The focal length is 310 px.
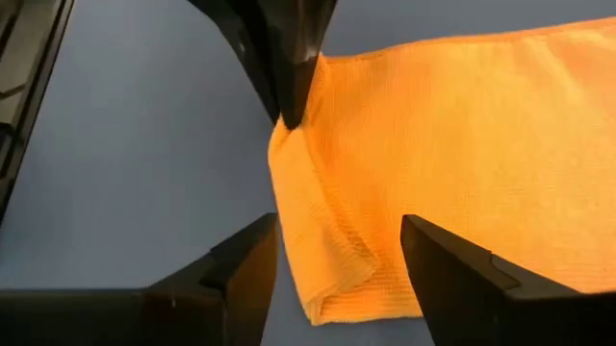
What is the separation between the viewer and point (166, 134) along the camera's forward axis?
20.5 cm

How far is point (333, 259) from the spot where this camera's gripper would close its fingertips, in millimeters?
31

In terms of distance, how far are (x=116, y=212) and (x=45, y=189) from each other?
6.1 cm

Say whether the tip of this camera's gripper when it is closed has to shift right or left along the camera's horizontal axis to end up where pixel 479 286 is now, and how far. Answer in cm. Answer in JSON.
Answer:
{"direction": "right", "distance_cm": 2.5}

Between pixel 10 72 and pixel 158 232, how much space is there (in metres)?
0.222

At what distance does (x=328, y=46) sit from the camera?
217 millimetres

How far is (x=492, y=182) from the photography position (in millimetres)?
149

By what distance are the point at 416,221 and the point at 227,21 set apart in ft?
0.395

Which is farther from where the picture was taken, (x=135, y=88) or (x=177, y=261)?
(x=135, y=88)

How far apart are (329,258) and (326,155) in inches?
2.28

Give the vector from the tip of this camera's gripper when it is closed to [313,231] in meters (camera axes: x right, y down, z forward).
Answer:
(-0.009, 0.007, 0.034)

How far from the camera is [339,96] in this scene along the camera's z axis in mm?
186

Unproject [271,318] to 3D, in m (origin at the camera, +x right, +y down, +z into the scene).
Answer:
(-0.017, 0.064, 0.139)

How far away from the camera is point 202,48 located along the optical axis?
0.243 metres

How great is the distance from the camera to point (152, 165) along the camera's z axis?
0.194 m

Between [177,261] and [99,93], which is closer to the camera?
[177,261]

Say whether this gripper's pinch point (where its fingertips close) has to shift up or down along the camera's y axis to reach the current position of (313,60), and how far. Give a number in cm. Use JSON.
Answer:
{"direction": "up", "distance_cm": 7.6}

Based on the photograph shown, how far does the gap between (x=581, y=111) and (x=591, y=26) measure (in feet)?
0.208

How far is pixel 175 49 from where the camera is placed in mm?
248

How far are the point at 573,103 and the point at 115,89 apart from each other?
296 millimetres

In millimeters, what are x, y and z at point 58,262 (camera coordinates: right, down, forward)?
(-140, 49, 171)

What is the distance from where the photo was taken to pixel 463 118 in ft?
0.546

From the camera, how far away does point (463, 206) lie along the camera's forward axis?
0.146m

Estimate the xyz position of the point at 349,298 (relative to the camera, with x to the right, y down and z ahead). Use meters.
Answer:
(0.017, 0.054, 0.137)
